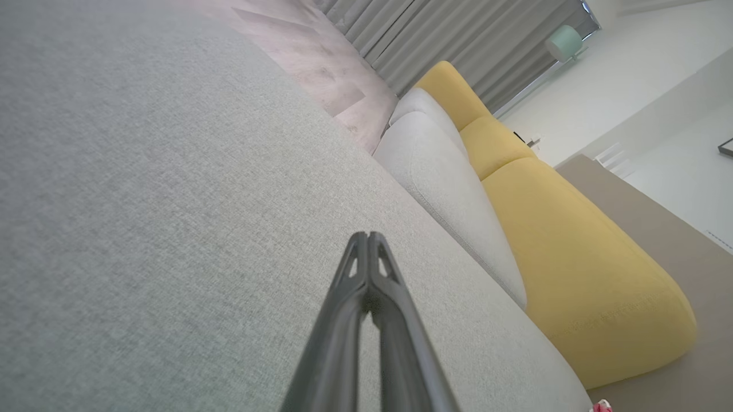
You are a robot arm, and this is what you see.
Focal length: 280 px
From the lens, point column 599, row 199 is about 1.34m away.
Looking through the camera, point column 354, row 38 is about 3.21m away.
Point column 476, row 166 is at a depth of 1.82m.
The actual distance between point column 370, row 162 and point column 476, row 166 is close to 1.60m.
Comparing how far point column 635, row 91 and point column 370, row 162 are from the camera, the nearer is point column 370, row 162.
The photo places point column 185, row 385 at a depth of 0.12m.
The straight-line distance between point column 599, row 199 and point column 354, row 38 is 3.02m.
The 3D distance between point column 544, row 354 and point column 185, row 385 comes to 0.54m.
